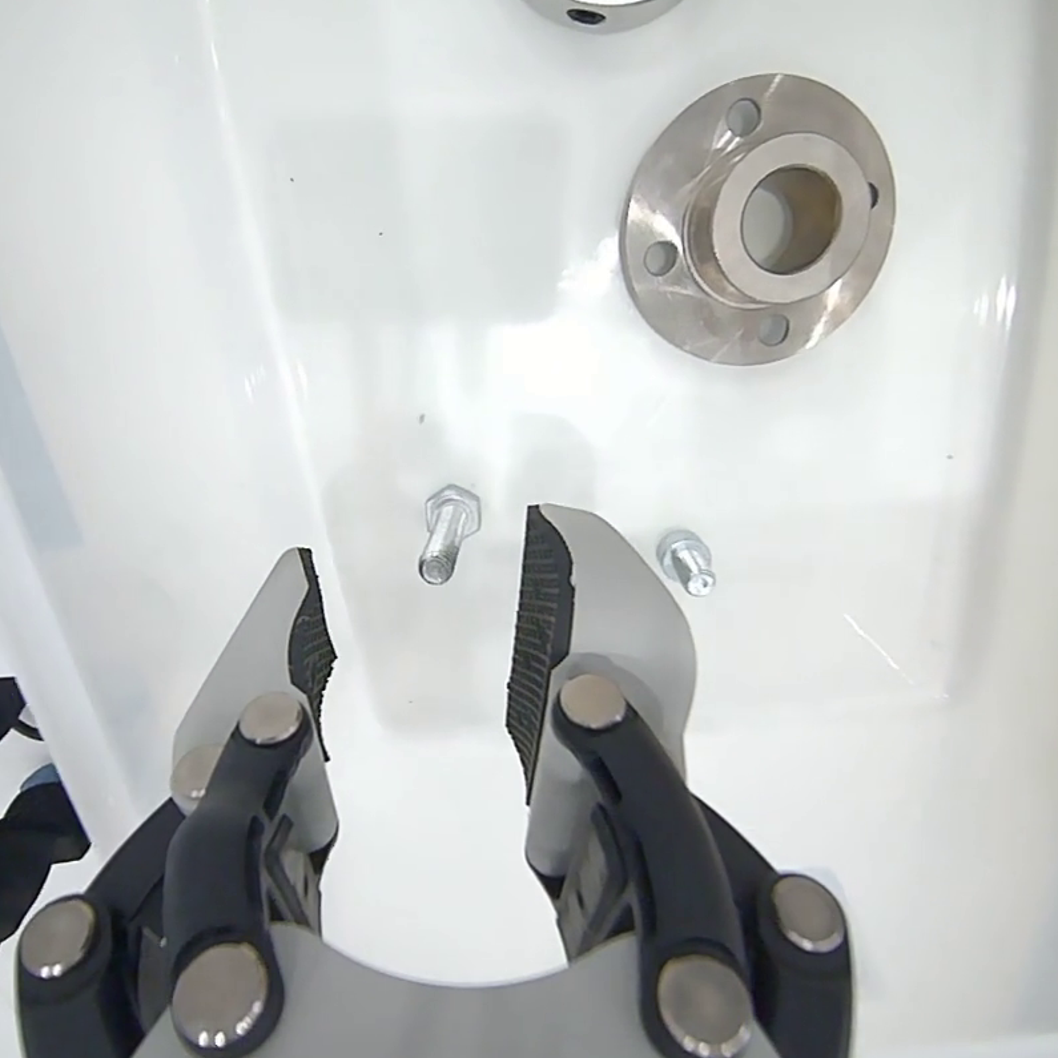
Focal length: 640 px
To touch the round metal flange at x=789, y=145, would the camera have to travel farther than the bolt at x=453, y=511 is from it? No
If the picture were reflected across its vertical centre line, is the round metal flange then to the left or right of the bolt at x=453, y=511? Left
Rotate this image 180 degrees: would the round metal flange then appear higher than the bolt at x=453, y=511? No
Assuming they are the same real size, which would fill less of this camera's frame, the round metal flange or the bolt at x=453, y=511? The bolt
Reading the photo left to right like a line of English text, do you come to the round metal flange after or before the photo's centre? After
